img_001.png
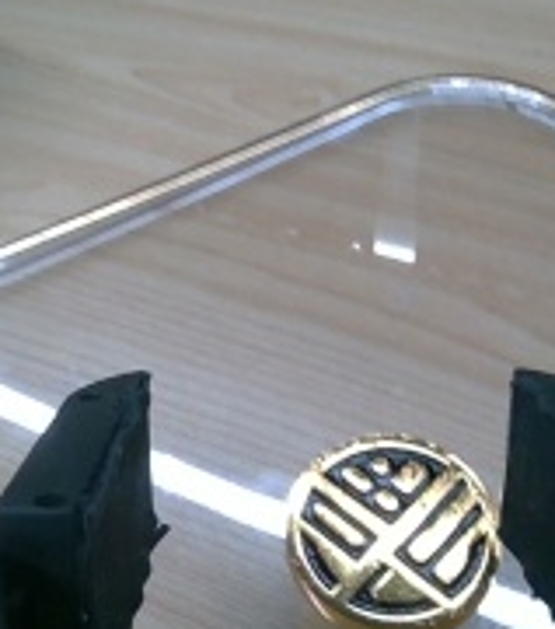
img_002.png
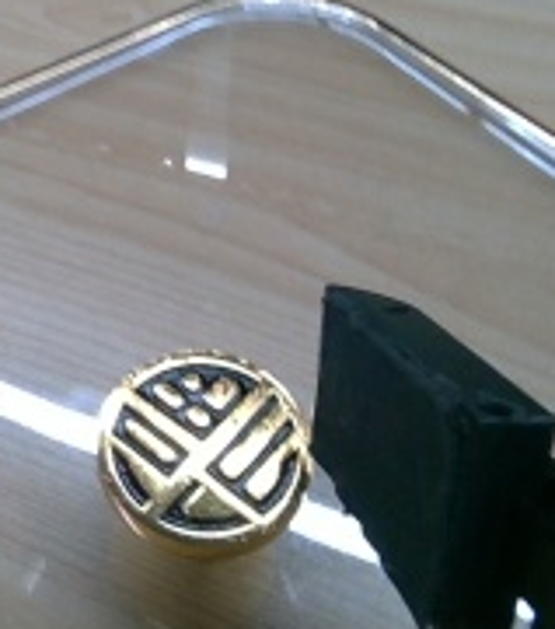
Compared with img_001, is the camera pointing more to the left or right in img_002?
right
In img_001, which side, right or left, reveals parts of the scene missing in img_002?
left
